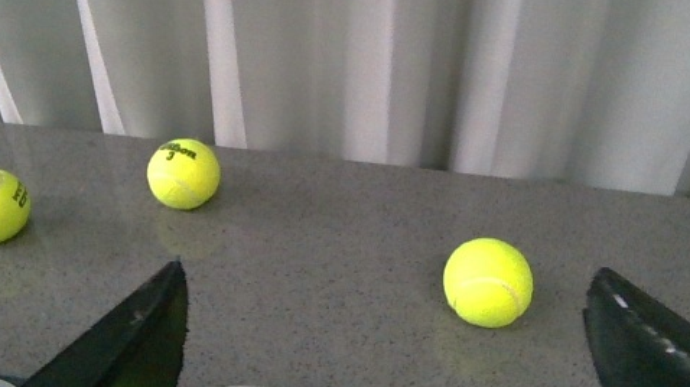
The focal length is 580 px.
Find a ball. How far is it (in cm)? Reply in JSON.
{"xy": [488, 275], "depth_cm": 42.5}
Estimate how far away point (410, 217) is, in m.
0.58
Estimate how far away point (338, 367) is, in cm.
41.9
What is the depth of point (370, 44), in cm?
58.8
